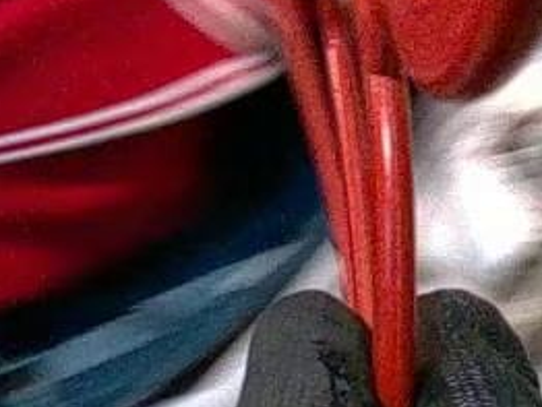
> Depth difference? the point at <15, 46> vs. the point at <398, 389>.
167 millimeters
> If I'm looking through this camera, how far away is the point at <137, 294>?
298 millimeters
> What's the depth of the point at <147, 141> in this frame?
260 millimeters
> How far is the point at <15, 46> located from the point at <476, 383>?
203 millimeters
> how far between the point at <191, 71> and the point at <147, 141>
32 millimeters
> Tell me the depth offset from the point at <476, 383> to the point at <191, 71>.
165 millimeters
> What's the range from the camera to the point at <166, 9>?
235 millimeters
